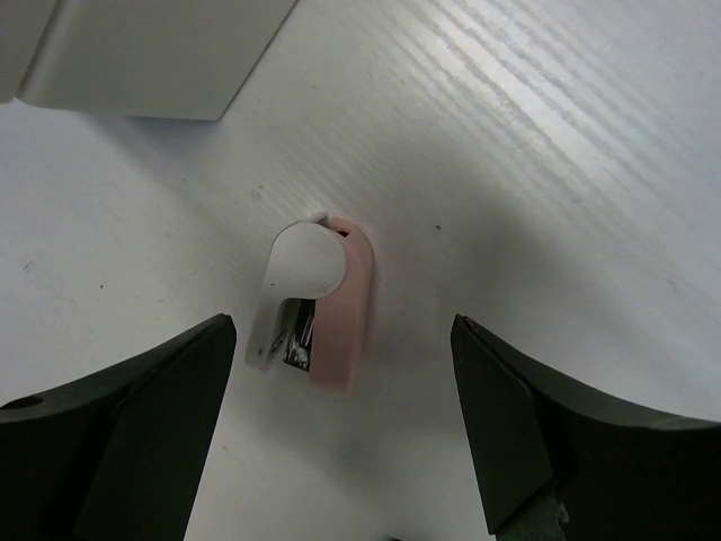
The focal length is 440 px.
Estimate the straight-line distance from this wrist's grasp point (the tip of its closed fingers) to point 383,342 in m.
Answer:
0.03

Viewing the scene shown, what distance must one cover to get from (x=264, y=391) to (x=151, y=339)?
5.8 centimetres

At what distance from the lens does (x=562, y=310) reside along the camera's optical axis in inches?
6.26

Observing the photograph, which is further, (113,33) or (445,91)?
(445,91)

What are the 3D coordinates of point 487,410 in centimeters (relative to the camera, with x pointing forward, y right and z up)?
(10.9, 3.1, -3.3)

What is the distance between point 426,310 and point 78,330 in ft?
0.54

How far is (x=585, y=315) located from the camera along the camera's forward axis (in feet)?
0.52

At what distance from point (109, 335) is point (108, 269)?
3.3 centimetres

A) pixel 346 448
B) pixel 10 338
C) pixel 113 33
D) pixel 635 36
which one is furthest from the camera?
pixel 10 338

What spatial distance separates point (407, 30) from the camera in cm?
14.4

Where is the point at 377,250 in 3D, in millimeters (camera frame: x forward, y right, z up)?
(167, 6, 10)

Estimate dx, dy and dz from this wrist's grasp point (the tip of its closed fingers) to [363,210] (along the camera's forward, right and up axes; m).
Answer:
(0.015, 0.007, 0.041)

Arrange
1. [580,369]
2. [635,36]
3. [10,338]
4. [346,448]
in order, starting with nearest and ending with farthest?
[635,36]
[580,369]
[346,448]
[10,338]

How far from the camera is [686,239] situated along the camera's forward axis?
144 millimetres

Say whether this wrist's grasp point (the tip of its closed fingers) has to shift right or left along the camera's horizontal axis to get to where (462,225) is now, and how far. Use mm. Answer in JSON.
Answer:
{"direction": "right", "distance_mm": 43}

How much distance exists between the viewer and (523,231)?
0.15m

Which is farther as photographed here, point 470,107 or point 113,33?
point 470,107

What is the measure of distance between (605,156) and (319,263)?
0.327ft

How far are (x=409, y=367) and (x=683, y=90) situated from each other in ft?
0.43

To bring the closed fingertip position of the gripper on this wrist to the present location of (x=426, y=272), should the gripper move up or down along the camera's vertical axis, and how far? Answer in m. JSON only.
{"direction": "up", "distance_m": 0.018}

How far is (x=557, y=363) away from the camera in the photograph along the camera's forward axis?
165mm

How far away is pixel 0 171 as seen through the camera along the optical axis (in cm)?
19.3

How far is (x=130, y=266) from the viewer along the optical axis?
7.59 inches

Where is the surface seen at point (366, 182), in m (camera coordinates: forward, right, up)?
(0.161, 0.002, 0.035)

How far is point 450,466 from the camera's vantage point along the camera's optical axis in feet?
0.61

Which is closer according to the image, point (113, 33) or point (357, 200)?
point (113, 33)

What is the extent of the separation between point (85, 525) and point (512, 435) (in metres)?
0.08
